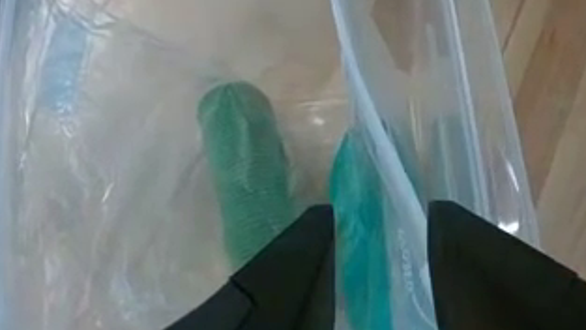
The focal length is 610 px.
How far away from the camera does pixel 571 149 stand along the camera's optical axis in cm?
30.5

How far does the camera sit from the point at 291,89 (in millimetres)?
358

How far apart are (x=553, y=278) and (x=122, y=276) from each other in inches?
11.21

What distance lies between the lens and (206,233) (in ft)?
1.078

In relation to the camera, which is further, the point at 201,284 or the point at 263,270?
the point at 201,284

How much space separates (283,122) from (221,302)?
278mm

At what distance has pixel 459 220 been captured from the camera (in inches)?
3.72

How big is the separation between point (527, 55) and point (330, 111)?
4.61 inches

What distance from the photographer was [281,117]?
1.142ft

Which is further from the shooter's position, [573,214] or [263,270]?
[573,214]

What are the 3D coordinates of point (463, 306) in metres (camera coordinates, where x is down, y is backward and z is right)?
(0.020, -0.085, 0.024)

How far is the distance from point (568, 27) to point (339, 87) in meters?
0.137

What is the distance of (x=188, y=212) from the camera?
0.336m

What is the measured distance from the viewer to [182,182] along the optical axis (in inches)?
13.56

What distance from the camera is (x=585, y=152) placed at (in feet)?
0.993

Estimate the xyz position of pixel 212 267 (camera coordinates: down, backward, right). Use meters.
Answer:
(0.052, -0.319, -0.041)
